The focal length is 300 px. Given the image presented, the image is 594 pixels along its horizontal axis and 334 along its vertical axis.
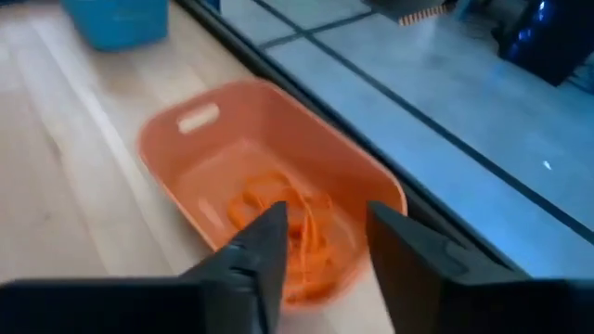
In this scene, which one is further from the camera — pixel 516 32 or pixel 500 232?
pixel 516 32

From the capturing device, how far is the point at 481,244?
8.17 inches

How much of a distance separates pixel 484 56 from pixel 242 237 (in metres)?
2.42

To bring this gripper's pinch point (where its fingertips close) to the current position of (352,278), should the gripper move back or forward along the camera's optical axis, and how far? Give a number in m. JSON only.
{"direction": "forward", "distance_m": 0.045}

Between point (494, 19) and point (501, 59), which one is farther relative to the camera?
point (494, 19)

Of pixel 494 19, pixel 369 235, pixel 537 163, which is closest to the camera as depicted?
pixel 369 235

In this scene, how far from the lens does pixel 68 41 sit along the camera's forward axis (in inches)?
12.94

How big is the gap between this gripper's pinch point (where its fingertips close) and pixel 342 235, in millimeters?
109

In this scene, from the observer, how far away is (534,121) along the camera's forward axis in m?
1.64

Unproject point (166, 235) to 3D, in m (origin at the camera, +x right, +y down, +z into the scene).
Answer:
(-0.092, 0.048, 0.212)

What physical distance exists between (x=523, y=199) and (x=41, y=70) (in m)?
1.61

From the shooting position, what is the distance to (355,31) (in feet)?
6.58

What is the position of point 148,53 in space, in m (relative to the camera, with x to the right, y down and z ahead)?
(-0.164, -0.125, 0.330)

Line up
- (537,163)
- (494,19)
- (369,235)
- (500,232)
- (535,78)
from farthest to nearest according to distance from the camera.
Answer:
(494,19), (535,78), (537,163), (500,232), (369,235)

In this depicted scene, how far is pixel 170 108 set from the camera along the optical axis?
197 millimetres

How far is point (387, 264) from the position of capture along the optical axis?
3.38 inches

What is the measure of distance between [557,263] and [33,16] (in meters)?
1.61

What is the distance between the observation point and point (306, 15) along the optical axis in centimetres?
206.2

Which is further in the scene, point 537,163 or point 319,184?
point 537,163

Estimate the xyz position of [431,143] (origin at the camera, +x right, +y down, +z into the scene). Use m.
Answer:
(0.641, -0.114, 1.452)

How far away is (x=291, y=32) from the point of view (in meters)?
1.91

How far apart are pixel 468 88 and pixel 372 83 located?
0.59 metres

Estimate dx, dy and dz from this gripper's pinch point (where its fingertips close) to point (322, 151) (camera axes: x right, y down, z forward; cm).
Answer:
(0.7, -2.9, 10.7)

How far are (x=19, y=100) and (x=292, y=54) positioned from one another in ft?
5.30

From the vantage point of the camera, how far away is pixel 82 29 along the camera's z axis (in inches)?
11.92

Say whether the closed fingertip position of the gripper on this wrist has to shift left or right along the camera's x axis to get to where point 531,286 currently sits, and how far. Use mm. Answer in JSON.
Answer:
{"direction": "right", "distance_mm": 20}

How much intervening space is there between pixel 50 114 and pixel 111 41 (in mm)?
101
